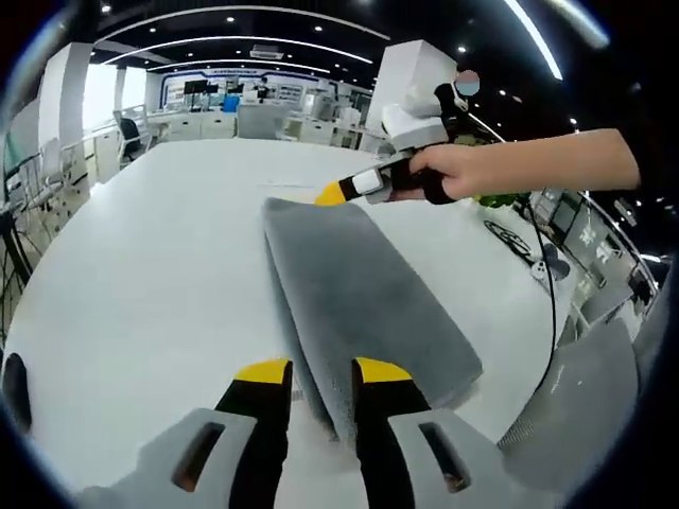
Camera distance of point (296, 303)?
About 21.1 cm from the camera.
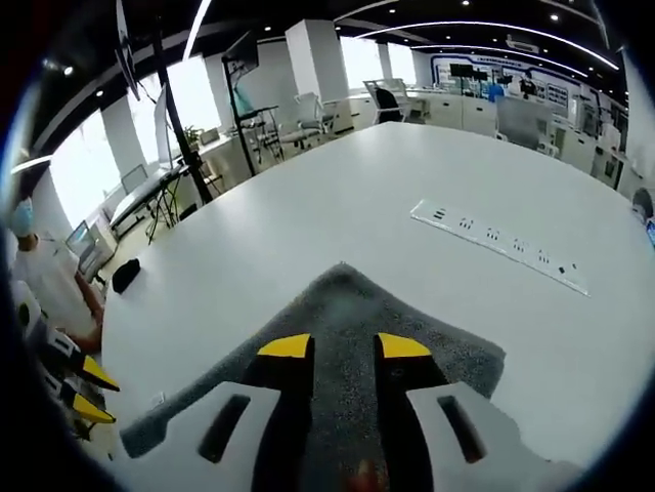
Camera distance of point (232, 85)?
About 126.3 cm from the camera.
